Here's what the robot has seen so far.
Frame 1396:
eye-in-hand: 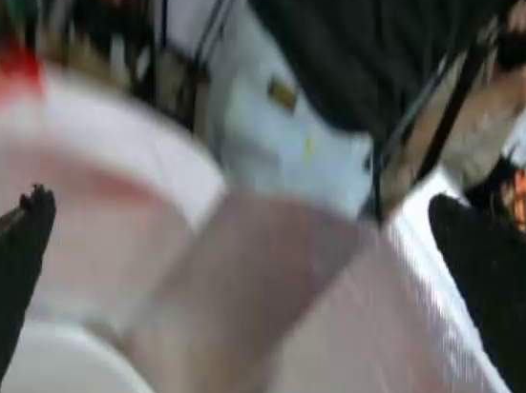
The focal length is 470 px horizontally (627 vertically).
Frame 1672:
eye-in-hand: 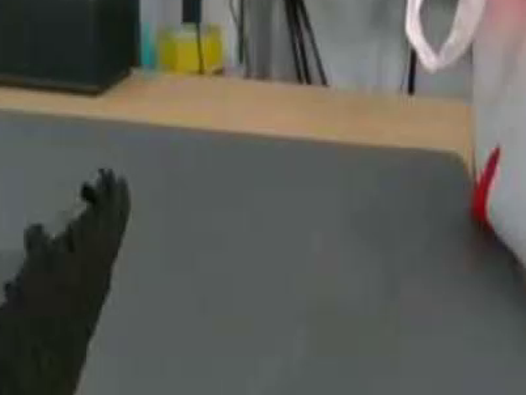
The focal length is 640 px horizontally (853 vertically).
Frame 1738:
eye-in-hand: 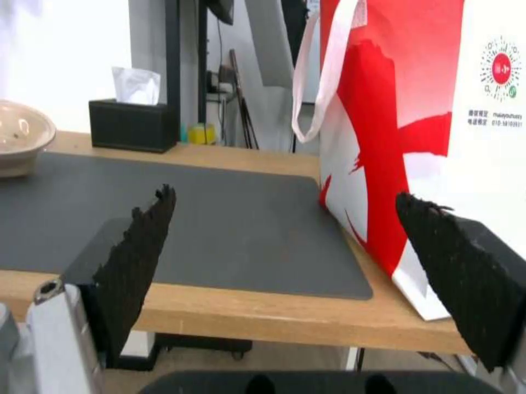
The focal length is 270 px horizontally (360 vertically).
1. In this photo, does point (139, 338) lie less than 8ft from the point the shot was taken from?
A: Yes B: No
A
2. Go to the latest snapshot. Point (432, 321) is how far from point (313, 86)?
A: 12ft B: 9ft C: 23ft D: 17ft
B
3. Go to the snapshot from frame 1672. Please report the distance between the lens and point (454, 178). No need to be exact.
2ft
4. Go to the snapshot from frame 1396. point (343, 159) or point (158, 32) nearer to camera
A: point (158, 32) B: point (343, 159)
B
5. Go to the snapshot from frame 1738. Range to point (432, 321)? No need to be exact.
1ft
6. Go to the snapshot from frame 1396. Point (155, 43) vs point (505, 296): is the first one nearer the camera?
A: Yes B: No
B
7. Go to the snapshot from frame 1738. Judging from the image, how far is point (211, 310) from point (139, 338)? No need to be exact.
4ft
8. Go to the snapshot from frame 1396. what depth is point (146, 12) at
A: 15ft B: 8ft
B
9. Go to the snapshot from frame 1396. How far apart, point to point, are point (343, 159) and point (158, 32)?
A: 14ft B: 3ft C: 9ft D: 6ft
D
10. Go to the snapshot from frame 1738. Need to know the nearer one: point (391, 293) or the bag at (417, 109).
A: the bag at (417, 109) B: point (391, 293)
A
